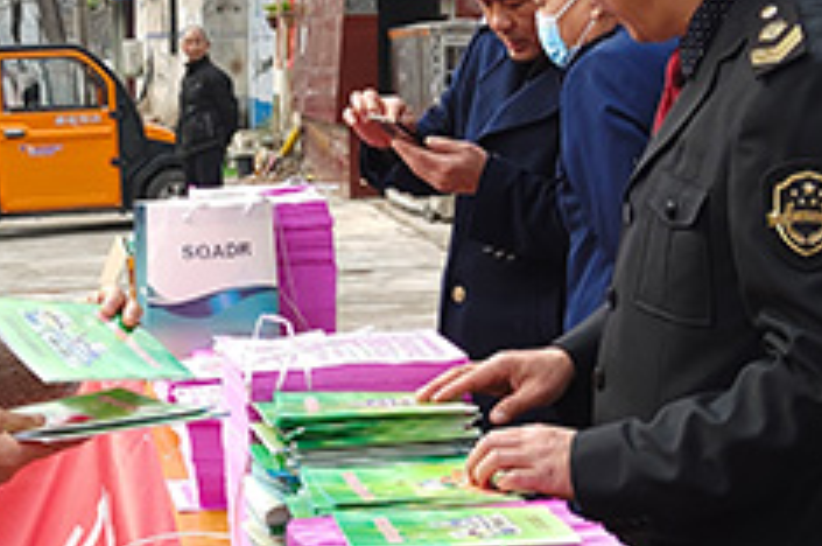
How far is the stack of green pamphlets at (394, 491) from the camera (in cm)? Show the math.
Edges: (289, 508), (492, 494)
Actual size ≈ 21.6 cm
Apparent size = √((492 − 289)² + (508 − 494)²) = 203 px
Focal length ≈ 1510 px
Depth = focal length × actual size / apparent size = 1510 × 21.6 / 203 = 160.7 cm
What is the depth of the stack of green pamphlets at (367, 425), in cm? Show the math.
Edges: (256, 425), (479, 425)
Actual size ≈ 26.2 cm
Apparent size = 479 − 256 = 223 px
Depth = focal length × actual size / apparent size = 1510 × 26.2 / 223 = 177.4 cm
